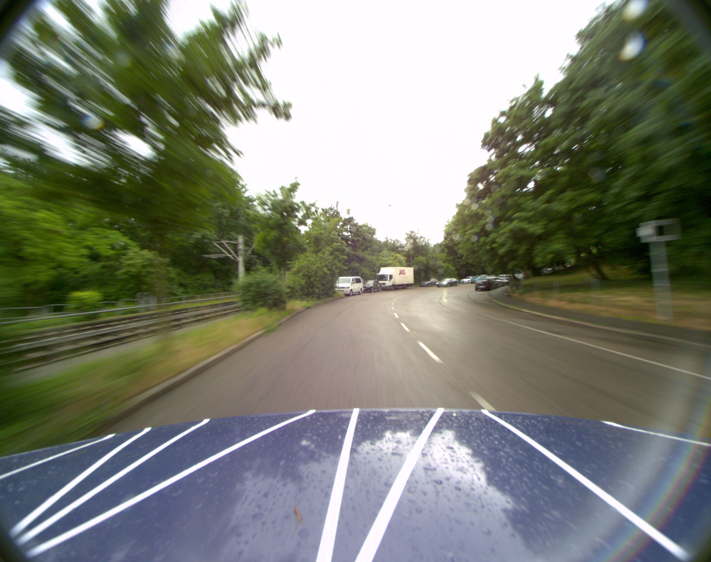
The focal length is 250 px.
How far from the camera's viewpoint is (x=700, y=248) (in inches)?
358

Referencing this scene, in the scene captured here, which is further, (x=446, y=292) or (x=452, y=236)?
(x=452, y=236)

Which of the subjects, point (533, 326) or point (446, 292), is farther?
point (446, 292)

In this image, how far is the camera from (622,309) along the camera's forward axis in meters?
9.30

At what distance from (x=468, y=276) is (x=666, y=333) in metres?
58.5

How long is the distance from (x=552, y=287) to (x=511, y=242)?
23.5 ft

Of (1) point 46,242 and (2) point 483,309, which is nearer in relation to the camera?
(2) point 483,309

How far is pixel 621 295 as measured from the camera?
1079cm

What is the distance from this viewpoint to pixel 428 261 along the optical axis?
49350 millimetres

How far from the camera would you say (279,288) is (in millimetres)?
10882

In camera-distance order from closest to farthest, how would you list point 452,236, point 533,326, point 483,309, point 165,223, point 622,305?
point 165,223
point 533,326
point 622,305
point 483,309
point 452,236

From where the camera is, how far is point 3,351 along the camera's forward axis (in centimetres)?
240

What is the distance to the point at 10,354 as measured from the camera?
2.53 m

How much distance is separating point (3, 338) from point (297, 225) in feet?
38.2

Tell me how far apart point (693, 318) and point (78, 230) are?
3799 centimetres

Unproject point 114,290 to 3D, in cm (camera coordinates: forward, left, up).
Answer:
(2071, 2014, -55)

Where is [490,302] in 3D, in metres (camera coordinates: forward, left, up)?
(17.58, -9.37, -1.32)

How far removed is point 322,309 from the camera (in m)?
14.6

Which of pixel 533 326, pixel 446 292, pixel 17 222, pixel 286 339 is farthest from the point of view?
pixel 446 292

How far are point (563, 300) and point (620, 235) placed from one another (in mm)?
4104

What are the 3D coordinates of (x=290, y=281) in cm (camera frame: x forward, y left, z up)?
(1587, 422, 16)

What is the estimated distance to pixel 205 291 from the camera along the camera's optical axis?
1128 inches

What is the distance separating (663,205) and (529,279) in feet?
81.3
